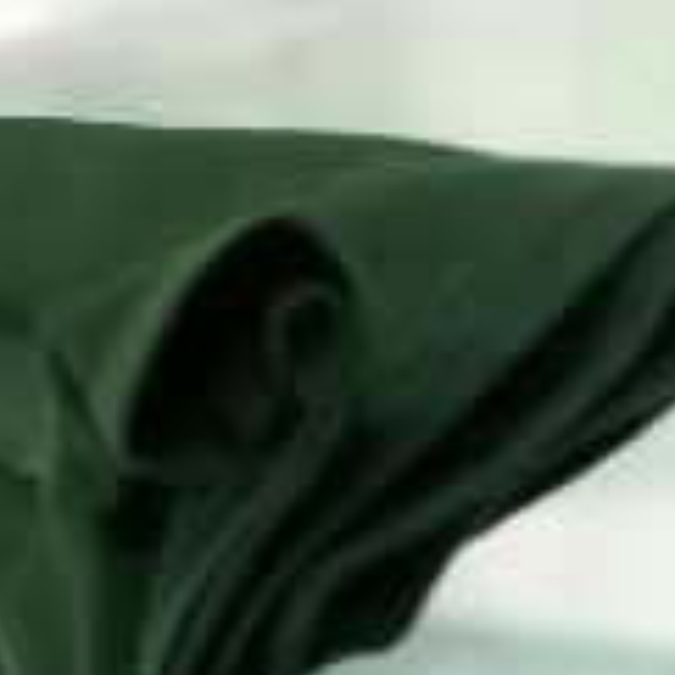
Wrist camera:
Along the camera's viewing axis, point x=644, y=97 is 0.306 m out.
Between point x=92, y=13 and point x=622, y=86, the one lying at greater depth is point x=92, y=13.
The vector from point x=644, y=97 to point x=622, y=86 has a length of 0.006 m.
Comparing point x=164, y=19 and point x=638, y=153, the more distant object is point x=164, y=19.
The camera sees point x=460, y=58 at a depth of 0.324 m.
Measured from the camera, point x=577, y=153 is 0.316 m away.
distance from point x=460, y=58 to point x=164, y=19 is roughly 0.086 m
